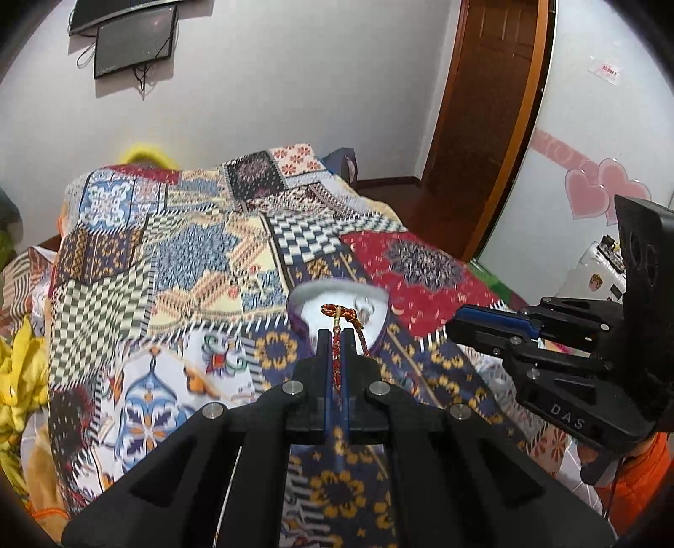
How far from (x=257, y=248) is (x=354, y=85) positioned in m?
1.50

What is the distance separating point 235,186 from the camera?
0.63 metres

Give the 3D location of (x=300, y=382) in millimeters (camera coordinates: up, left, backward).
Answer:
(-37, 13, -81)

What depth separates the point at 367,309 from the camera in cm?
24.3

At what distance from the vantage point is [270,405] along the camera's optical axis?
0.07 metres

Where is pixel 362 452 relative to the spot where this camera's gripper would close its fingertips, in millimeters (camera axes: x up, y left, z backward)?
(-105, -19, -35)

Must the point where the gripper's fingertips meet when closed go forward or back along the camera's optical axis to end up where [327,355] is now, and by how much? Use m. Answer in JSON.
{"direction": "back", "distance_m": 0.031}

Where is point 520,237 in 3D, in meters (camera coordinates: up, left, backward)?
(0.157, -0.828, -0.956)

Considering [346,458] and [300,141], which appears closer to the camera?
[346,458]

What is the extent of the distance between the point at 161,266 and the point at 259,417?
30.9 cm

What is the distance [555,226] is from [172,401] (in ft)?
4.05

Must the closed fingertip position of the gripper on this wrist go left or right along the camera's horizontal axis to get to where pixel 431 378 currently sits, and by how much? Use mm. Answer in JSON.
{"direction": "right", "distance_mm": 87}

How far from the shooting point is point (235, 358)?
0.723 feet

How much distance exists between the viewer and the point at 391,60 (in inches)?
50.01

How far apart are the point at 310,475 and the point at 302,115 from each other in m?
1.57

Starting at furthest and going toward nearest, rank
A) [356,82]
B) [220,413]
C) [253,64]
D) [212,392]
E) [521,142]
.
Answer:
[356,82], [253,64], [521,142], [212,392], [220,413]

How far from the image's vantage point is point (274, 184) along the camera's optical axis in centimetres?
63.7

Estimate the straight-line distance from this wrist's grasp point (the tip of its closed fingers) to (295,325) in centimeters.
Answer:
11.6

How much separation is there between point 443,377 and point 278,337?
16.4cm

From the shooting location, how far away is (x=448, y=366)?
0.22m

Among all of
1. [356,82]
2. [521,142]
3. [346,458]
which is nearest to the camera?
[346,458]

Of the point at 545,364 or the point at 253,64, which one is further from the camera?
the point at 253,64

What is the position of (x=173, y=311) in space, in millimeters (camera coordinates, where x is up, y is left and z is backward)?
(-44, 179, -239)

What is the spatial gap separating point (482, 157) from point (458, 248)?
0.69 meters

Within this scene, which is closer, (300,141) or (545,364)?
(545,364)

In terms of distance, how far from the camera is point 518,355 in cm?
10.3

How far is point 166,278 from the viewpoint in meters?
0.27
